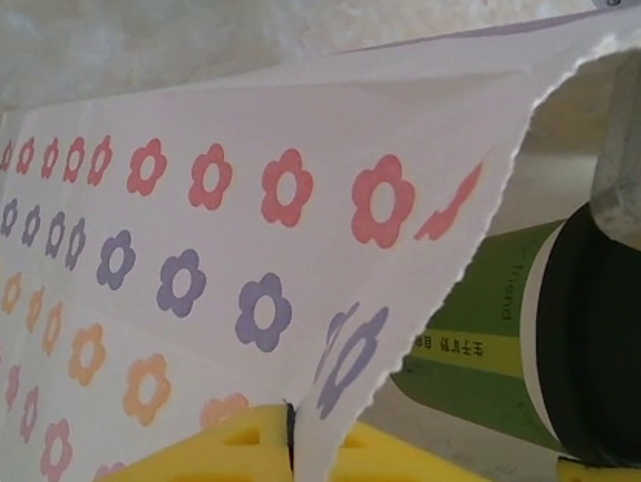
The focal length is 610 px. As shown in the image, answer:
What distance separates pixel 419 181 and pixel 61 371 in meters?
0.123

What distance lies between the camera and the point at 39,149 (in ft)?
0.761

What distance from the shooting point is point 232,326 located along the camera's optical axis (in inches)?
4.52

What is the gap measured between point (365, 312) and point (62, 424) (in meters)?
0.111

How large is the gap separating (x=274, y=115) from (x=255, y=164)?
11 mm

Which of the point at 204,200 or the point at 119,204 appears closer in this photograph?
the point at 204,200

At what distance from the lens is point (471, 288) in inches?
7.84

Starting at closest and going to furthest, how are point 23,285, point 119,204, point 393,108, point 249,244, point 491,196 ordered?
point 491,196, point 393,108, point 249,244, point 119,204, point 23,285

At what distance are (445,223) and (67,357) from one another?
127 mm

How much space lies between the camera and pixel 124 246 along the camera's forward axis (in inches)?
6.08

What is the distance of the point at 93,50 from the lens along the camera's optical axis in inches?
13.87

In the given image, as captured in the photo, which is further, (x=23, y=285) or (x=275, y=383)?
(x=23, y=285)

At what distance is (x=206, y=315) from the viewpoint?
12.2 centimetres

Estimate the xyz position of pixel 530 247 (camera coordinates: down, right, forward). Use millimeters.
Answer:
(2, 62, 183)

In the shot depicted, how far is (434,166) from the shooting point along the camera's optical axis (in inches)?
3.37

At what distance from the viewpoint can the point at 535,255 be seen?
17.8 cm

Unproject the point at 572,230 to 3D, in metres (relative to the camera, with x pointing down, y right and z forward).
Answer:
(-0.003, 0.070, 0.173)

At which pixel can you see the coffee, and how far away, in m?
[495, 322], 0.184 m
